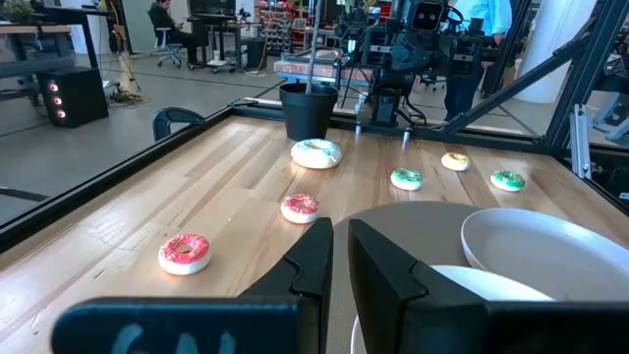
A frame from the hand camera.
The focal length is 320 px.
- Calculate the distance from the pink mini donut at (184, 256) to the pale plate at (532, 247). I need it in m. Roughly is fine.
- Just about 0.40 m.
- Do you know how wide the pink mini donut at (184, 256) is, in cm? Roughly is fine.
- 5 cm wide.
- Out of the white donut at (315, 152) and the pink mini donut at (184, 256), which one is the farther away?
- The white donut sits farther back.
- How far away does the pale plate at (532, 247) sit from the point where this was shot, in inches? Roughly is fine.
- Looks like 15 in.
